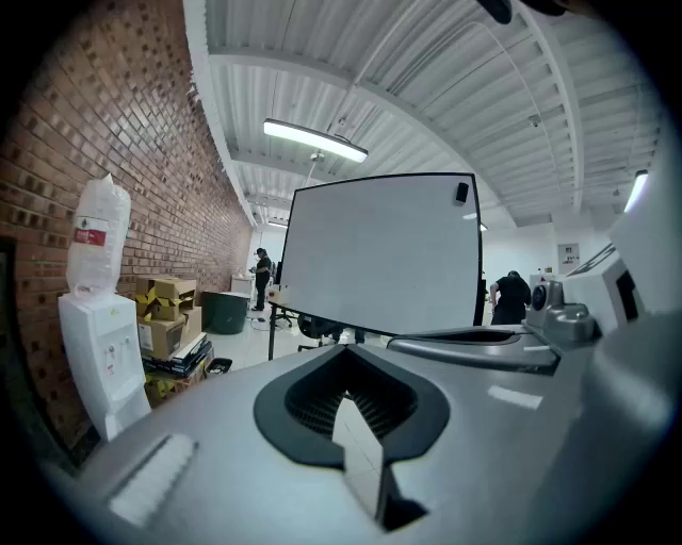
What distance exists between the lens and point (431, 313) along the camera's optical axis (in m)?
0.689

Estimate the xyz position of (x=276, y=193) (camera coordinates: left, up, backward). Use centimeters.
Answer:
(161.6, 191.5, -359.9)

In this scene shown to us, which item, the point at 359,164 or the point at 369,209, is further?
the point at 359,164

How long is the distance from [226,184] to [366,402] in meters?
3.147

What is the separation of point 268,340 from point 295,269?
6.083ft

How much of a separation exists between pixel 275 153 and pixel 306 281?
251.3 centimetres

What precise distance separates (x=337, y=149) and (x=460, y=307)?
6.226 feet

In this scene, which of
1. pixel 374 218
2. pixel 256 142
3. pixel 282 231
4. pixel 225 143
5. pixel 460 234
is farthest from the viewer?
pixel 282 231

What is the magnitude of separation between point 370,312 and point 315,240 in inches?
22.09

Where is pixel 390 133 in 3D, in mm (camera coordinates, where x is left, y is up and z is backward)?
(-615, 1738, -1628)

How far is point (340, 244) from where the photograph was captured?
940 millimetres

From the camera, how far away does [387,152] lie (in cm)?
198.3

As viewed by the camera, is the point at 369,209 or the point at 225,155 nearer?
the point at 369,209

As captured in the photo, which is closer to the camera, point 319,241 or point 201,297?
point 319,241

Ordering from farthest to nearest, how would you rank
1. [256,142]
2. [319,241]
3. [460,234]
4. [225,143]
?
[256,142]
[225,143]
[319,241]
[460,234]

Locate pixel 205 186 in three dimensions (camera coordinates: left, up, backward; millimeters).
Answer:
(1689, 1036, -1498)

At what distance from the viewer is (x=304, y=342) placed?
2474 mm

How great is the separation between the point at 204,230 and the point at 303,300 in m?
1.941

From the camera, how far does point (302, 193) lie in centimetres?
113.7

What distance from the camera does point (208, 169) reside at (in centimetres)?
142.9

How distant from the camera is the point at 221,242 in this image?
2.480m

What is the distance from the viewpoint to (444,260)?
0.692 m

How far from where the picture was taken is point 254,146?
1.996m
